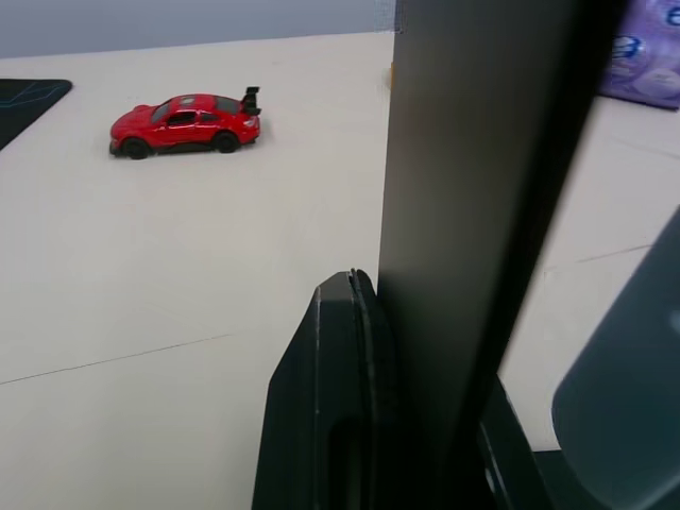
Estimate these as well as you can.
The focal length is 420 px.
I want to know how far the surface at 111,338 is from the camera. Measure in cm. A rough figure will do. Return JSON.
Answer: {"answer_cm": 17}
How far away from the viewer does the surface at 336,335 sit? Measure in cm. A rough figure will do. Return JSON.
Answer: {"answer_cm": 6}
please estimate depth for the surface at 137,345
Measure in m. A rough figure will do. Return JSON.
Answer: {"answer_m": 0.17}
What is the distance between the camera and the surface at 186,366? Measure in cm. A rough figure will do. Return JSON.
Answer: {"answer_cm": 16}
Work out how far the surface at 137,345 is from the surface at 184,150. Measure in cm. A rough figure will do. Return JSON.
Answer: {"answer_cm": 16}
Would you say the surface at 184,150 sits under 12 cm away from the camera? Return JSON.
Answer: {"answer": false}
